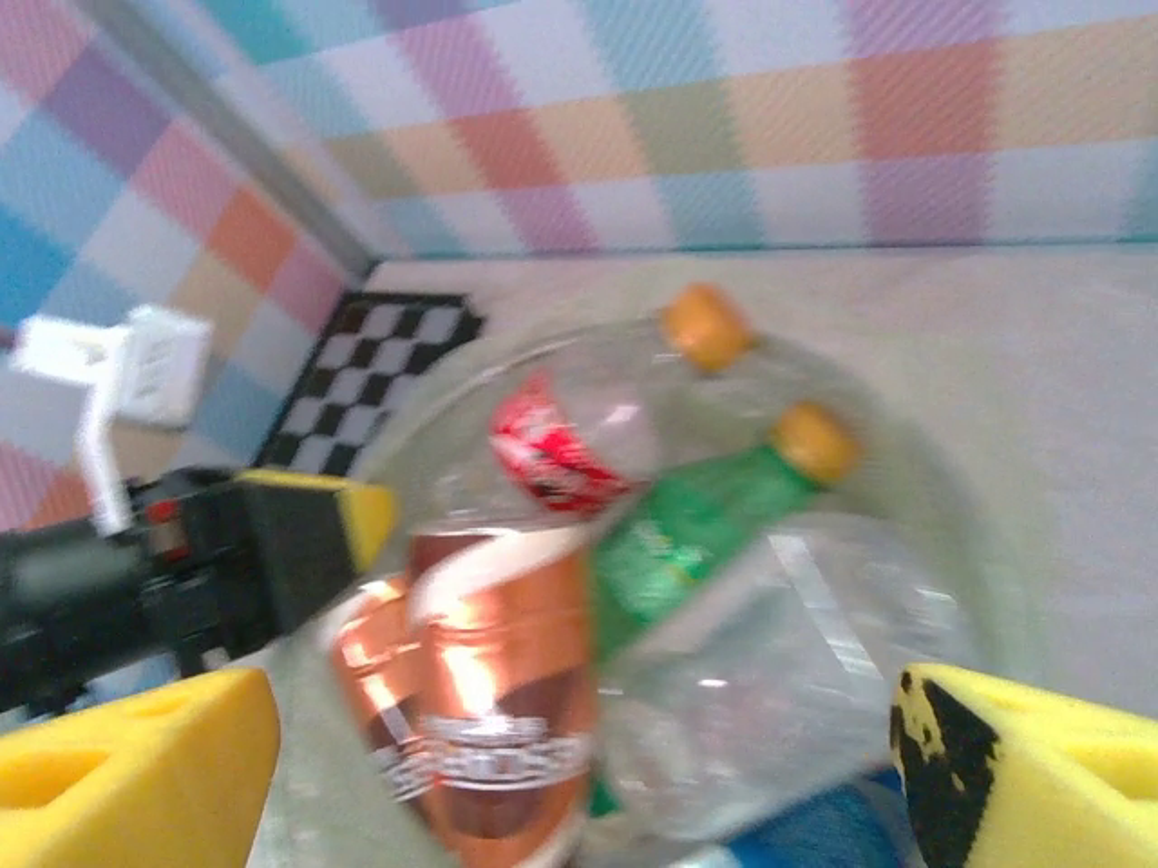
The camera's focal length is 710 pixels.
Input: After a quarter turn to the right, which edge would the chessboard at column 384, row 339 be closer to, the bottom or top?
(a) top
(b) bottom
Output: a
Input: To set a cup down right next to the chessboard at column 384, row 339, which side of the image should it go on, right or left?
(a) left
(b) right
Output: a
